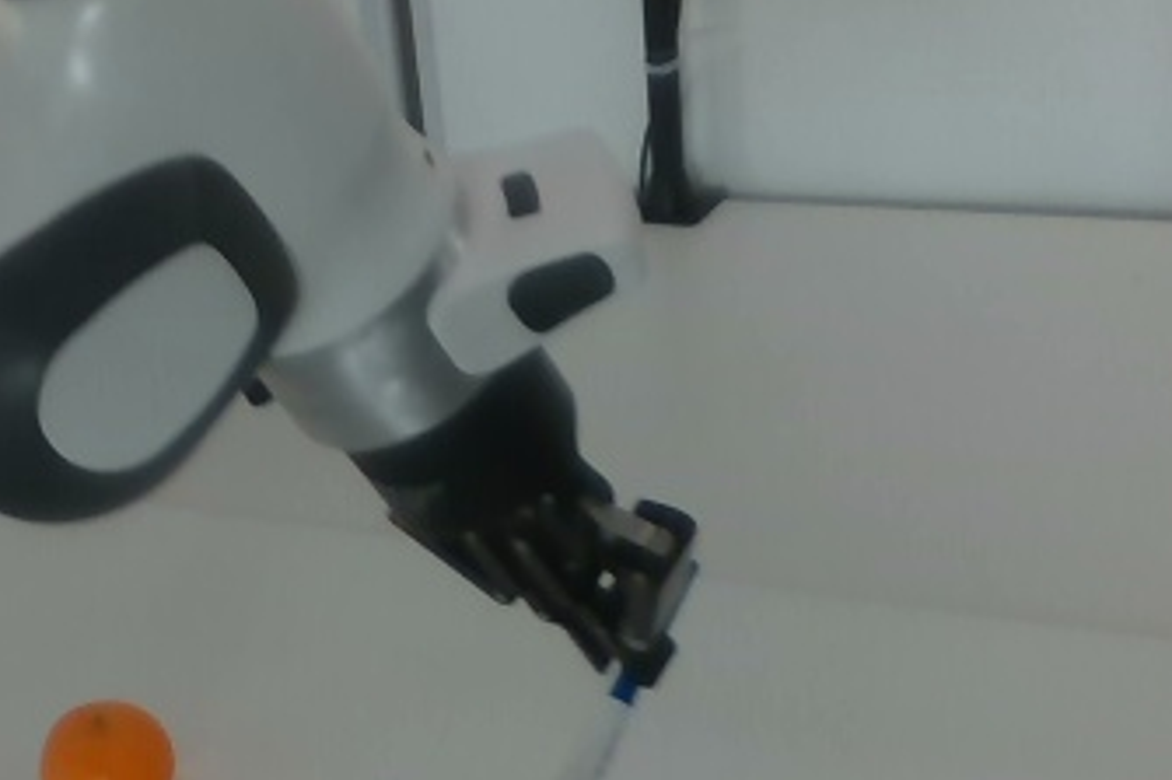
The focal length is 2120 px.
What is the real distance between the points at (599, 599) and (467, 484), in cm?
9.5
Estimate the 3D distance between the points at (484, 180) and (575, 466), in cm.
10.3
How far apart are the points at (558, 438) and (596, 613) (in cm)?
8.8
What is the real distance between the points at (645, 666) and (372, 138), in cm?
26.4
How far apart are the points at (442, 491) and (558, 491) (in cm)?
4.1
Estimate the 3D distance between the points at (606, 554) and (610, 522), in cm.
4.6
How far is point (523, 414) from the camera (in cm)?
68.3
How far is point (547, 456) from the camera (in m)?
0.70
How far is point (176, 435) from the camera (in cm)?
58.9
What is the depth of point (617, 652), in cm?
78.6
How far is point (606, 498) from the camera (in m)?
0.72
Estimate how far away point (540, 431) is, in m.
0.69
